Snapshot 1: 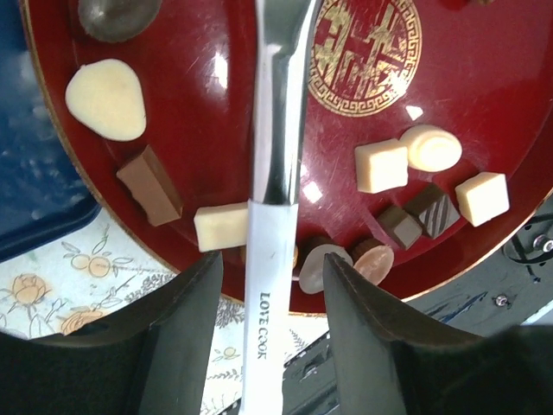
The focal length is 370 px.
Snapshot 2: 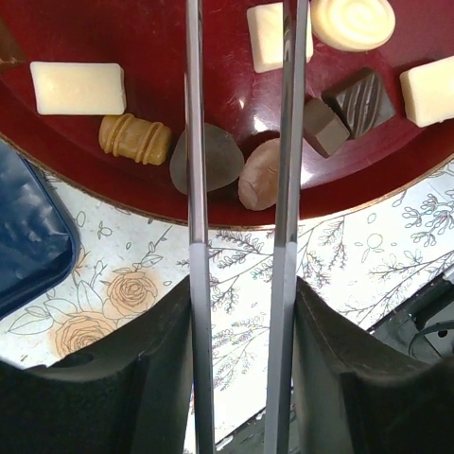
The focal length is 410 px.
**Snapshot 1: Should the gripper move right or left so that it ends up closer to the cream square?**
right

